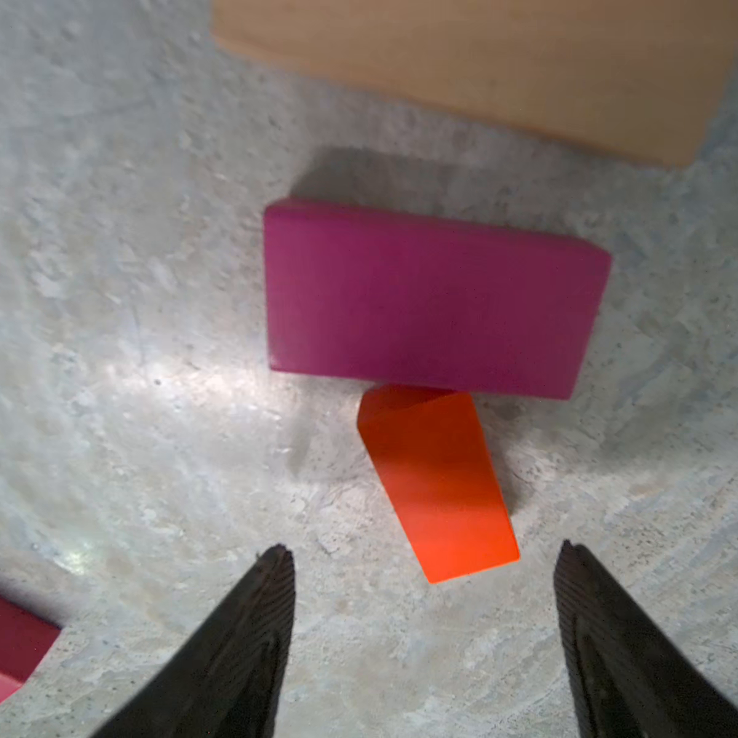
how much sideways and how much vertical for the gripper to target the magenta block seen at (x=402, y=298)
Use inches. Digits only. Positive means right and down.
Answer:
[-0.1, -2.5]
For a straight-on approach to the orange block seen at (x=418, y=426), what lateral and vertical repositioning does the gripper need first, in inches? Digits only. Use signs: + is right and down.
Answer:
[0.0, -1.5]
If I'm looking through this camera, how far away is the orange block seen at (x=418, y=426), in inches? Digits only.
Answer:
3.5
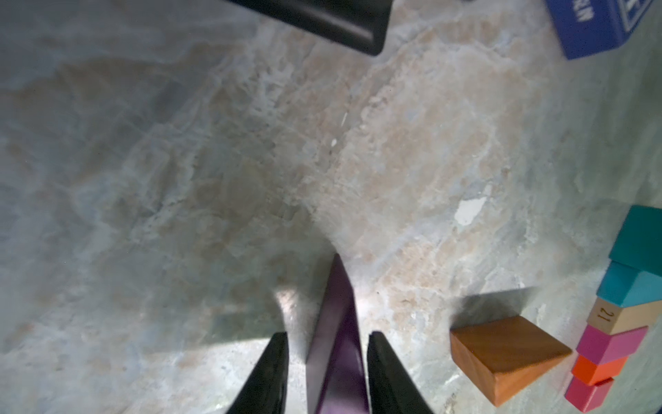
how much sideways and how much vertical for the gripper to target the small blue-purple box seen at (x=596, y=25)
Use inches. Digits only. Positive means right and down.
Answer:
[4.1, -4.2]
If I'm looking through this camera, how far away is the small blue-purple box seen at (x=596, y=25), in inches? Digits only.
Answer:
3.5
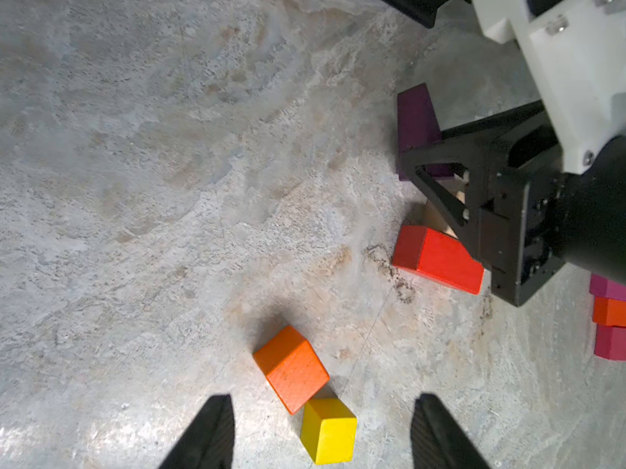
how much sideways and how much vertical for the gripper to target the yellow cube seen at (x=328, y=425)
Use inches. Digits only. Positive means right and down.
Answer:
[0.2, 4.7]
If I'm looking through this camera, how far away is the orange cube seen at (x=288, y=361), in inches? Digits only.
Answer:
8.0
